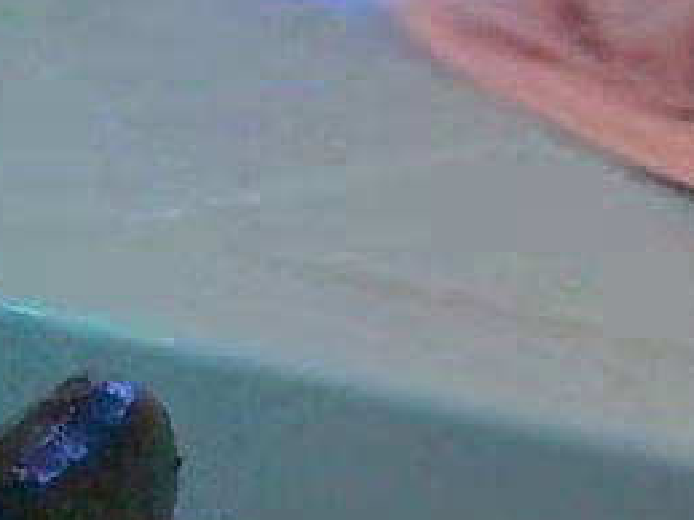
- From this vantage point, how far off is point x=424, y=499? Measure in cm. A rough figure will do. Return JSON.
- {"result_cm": 19}
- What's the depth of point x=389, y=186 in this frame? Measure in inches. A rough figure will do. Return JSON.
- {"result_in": 10}
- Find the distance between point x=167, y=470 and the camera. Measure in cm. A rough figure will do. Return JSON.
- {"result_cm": 10}
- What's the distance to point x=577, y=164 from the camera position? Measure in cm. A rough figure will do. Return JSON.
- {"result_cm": 28}
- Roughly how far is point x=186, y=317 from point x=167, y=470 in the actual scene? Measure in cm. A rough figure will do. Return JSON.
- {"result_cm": 9}
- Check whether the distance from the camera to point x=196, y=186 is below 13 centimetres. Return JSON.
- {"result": false}
